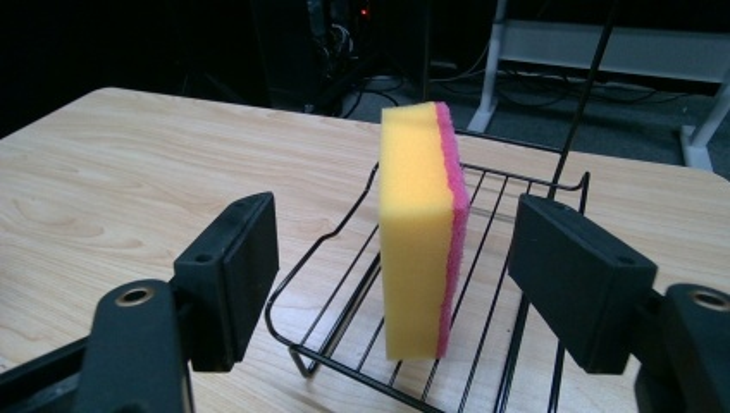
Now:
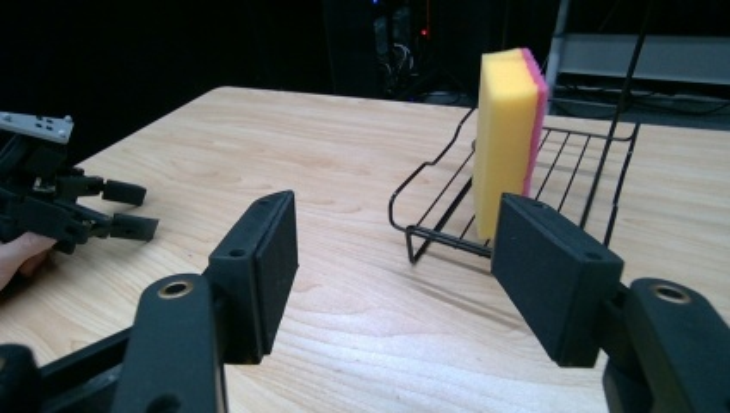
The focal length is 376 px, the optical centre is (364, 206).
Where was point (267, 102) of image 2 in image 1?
[158, 112]
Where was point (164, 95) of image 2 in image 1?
[56, 84]
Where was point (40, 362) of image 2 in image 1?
out of view
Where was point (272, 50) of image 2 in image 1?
[193, 30]
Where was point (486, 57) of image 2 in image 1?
[389, 115]
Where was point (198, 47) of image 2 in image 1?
[98, 26]
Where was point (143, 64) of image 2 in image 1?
[21, 46]
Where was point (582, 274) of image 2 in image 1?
on the gripper
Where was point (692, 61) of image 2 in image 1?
[624, 52]
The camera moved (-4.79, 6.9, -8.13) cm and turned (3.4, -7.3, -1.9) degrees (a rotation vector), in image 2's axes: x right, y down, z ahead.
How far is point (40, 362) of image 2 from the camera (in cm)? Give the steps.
In image 1: out of view, so can't triangulate
Estimated depth ≈ 28.4 cm
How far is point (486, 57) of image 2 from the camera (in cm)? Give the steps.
In image 1: (389, 115)
Lens distortion: small
Without the rotation = (389, 115) rotated by (-3.4, 7.3, 1.9) degrees = (440, 139)
Parallax in y = 139 - 57 = 82 px
Pixels from centre = 139 - 206 = -67 px
Depth = (focal length × move down - pixels from centre × move ahead) / parallax = (376 × 6.9 - (-67) × (-8.13)) / 82 = (2594.4 - 544.71) / 82 = 2049.69 / 82 = 25.0 cm
